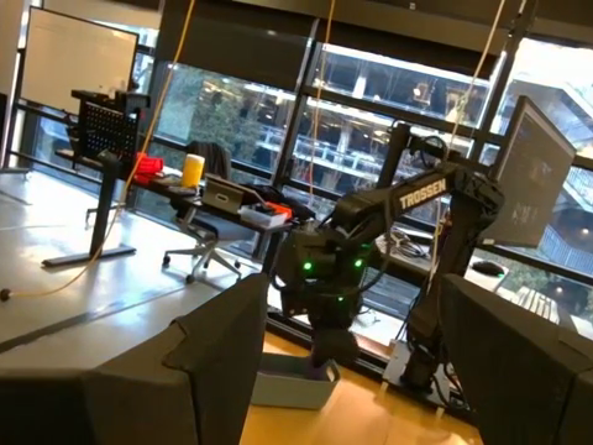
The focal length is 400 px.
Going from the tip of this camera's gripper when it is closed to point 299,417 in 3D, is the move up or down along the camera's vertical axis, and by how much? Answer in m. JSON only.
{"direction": "down", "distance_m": 0.276}

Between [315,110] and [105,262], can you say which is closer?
[105,262]

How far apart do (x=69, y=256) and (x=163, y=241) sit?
0.995 meters

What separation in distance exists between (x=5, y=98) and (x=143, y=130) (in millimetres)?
2730

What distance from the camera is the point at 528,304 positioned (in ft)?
4.109

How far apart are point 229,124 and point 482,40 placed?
2.329 m

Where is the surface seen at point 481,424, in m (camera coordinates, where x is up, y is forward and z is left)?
(-0.042, 0.081, -0.039)

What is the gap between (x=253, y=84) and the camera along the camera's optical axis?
3804mm

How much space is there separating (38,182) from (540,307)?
4.824 meters

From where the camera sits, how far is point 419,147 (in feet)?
4.056

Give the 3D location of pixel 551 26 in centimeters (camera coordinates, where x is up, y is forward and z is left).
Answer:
(142.4, 280.3, -185.4)

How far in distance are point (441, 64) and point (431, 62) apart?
0.265ft

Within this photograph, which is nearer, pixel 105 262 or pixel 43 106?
pixel 105 262

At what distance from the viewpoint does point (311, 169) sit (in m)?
3.703

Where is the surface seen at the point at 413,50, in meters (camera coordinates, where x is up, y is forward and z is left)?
(1.398, 3.199, -0.948)

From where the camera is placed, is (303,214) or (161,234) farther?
(161,234)

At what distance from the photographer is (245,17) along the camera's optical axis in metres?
3.640

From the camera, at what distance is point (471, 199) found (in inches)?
26.27

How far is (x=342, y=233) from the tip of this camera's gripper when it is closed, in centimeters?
47.8

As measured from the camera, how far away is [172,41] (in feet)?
12.651

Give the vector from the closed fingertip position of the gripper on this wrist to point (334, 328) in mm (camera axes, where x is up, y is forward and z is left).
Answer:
(-141, 499, -43)

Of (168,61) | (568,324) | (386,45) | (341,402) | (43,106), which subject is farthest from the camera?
(43,106)

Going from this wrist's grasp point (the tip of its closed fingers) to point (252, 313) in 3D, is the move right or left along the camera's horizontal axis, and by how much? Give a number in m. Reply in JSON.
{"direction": "left", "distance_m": 0.025}

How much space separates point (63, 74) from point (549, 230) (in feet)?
15.397

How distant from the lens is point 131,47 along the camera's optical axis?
12.393ft

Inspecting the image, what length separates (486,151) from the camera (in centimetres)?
313.8

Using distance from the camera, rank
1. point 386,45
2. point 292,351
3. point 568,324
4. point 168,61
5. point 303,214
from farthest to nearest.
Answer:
point 168,61, point 386,45, point 303,214, point 568,324, point 292,351
